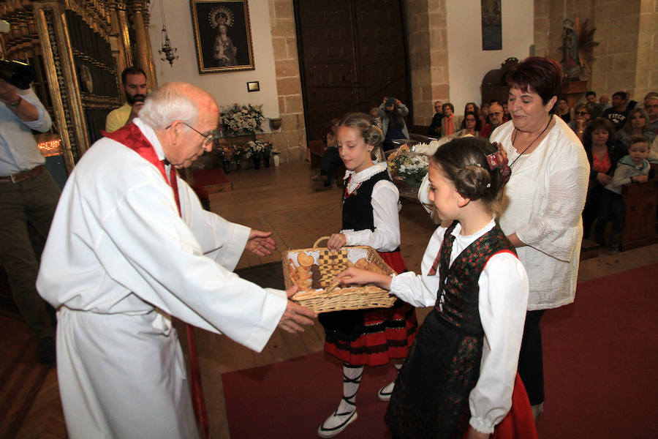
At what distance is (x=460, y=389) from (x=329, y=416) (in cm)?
109

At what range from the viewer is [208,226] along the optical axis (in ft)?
7.32

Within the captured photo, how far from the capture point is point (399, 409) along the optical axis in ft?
5.47

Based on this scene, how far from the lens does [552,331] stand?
125 inches

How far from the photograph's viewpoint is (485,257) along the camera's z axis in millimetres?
1456

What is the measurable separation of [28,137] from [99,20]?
1.92 m

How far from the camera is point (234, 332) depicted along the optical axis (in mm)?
1577

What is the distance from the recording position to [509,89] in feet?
6.80

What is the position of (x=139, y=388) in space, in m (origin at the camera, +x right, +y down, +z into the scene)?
(-0.68, 0.60, 1.64)

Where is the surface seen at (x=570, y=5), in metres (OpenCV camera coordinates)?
(6.19, -5.48, 11.80)

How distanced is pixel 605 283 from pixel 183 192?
3.54 metres

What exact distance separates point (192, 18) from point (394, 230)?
1010 centimetres

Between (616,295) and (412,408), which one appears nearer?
(412,408)

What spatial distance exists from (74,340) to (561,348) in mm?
2766

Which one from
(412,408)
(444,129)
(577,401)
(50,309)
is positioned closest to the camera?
(412,408)

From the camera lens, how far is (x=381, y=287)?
184 centimetres

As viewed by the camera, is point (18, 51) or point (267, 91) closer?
point (18, 51)

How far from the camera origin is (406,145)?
505 centimetres

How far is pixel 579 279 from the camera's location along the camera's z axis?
406cm

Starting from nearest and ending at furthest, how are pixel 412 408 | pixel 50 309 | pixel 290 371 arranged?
pixel 412 408 < pixel 290 371 < pixel 50 309

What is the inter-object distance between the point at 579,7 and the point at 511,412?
12905mm

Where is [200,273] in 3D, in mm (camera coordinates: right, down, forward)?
(-420, 176, 1507)

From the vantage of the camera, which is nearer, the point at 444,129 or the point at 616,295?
the point at 616,295
